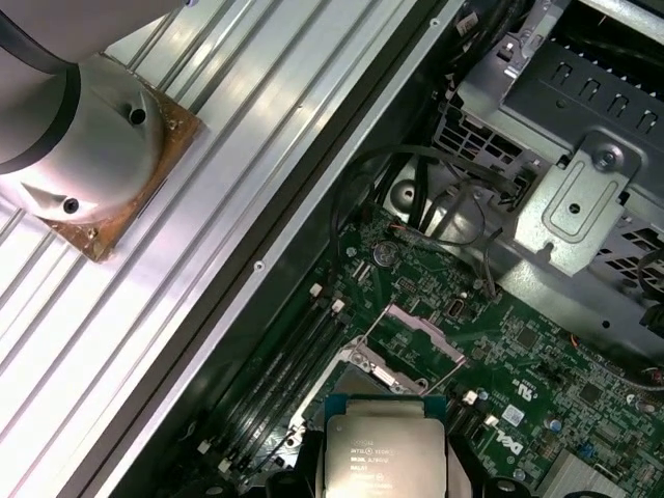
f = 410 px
Prompt: Estimate how far from the lens the cpu cover located at [432, 333] is. Roughly is fine.
Response: 13 inches

Prompt: Can you tell me whether the point at [359, 466] or the point at [322, 370] is closer to the camera?
Response: the point at [359, 466]

Prompt: How much distance separates the camera from the point at [477, 355]? Roughly is fine.
Response: 12 inches

Prompt: Q: distance between the point at [359, 466] and the cpu cover located at [432, 333]? Roughly is fine.
Response: 7 inches

Prompt: 20 inches — is the point at [381, 310] closer than that to the camera?
Response: yes

